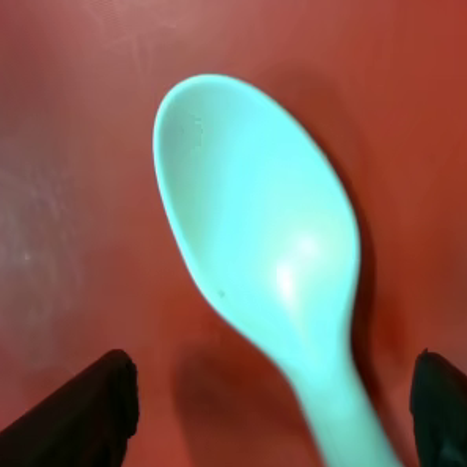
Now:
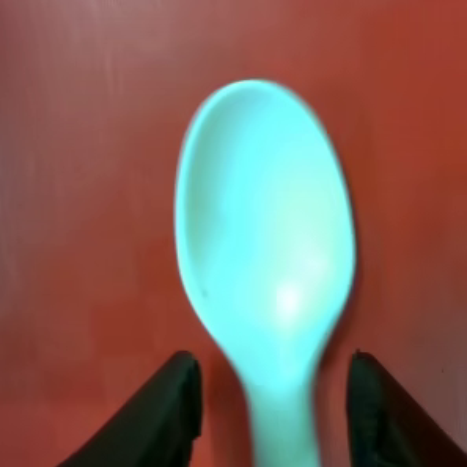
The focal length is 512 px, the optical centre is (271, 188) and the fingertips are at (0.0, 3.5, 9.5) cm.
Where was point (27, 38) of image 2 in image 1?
[56, 37]
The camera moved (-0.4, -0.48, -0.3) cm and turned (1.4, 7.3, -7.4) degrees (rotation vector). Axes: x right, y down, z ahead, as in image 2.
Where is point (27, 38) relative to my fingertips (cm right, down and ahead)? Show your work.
Match in image 1: (56, 37)
Lens distortion: small
Corrected for the turn = (56, 37) rotated by (-1.4, -7.3, 7.4) degrees = (-1, 9)
Parallax in y = 9 - 38 = -29 px
Pixels from centre = 9 - 188 = -179 px
Depth = (focal length × move down - pixels from centre × move ahead) / parallax = (512 × (-0.48) - (-179) × (-0.3)) / (-29) = (-245.76 - 53.7) / (-29) = -299.46 / (-29) = 10.3 cm
Right of the camera = (x - centre x) × depth / focal length = (27 - 271) × 10.3 / 512 = -4.9 cm
Down from the camera = (y - centre y) × depth / focal length = (38 - 188) × 10.3 / 512 = -3.0 cm
Offset = (right, down, depth) - fingertips = (-4.9, -3.0, 10.3) - (0.0, 3.5, 9.5) = (-4.9, -6.5, 0.8) cm
Would closing now pinch that exact spot? no
